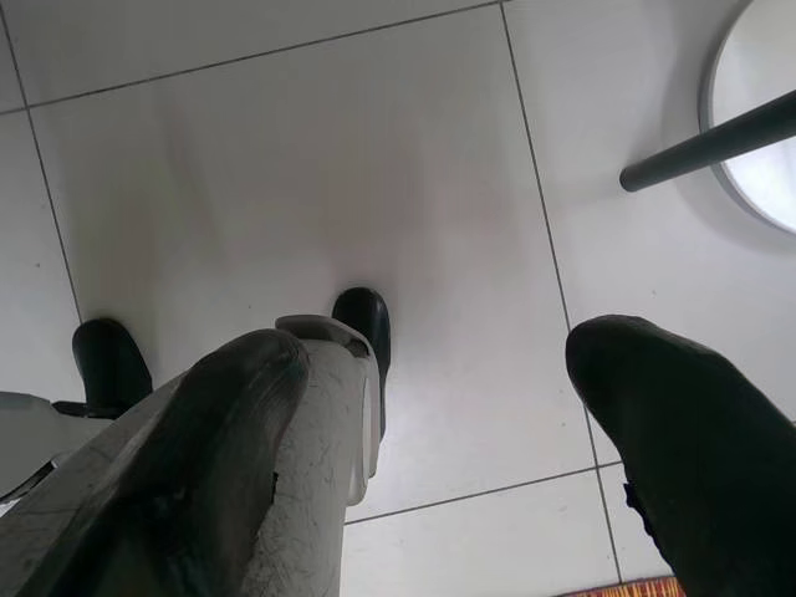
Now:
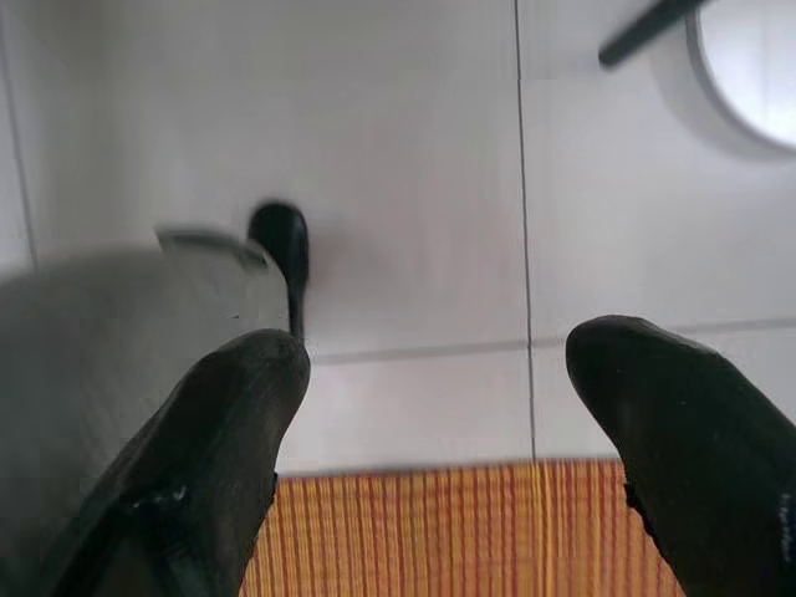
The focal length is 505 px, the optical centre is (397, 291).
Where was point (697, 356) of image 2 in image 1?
on the gripper
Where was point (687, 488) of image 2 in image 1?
on the gripper
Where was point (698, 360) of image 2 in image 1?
on the gripper
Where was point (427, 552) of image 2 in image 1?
out of view
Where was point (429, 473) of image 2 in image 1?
out of view
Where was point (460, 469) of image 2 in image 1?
out of view
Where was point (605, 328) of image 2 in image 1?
on the gripper
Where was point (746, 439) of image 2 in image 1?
on the gripper
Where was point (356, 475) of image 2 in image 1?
out of view
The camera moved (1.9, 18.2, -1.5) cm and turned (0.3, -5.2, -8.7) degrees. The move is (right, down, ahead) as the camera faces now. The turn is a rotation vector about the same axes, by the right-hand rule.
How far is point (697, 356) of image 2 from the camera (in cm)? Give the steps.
Same point in image 1: it moves with the camera, so can't triangulate
Depth by eye ≈ 7.4 cm
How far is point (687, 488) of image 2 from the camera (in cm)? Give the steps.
Same point in image 1: it moves with the camera, so can't triangulate
Depth by eye ≈ 6.7 cm
